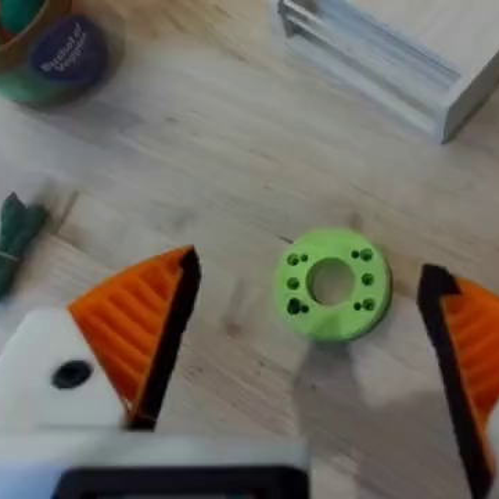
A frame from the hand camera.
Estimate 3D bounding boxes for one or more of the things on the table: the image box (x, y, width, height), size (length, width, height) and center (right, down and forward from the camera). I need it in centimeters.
1. green round disc: [274, 229, 117, 112]; [8.7, 8.3, 2.0]; [6.4, 2.8, 39.0] cm

